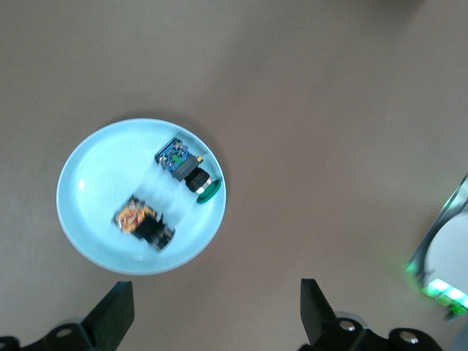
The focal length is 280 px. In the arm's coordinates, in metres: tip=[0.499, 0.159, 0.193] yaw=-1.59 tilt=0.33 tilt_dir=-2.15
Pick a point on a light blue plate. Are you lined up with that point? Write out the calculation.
Light blue plate: pixel (112, 166)
Spot straight below the gripper: (183, 190)
Offset right in the image ≈ -0.076 m
Offset up in the image ≈ 0.038 m
Image right, in the arm's axes = (cos(yaw), sin(yaw)) = (cos(-1.59), sin(-1.59)) = (-0.019, -1.000)
Image up, in the arm's axes = (-sin(yaw), cos(yaw)) = (1.000, -0.019)
Move = offset right · image right + offset up · image up = -0.076 · (-0.019, -1.000) + 0.038 · (1.000, -0.019) = (0.039, 0.075) m
Target = tip + move = (0.499, 0.159) + (0.039, 0.075) = (0.538, 0.234) m
Distance to move = √(0.039² + 0.075²) = 0.085 m
Lined up (within 0.02 m)? 0.085 ≥ 0.02, so no
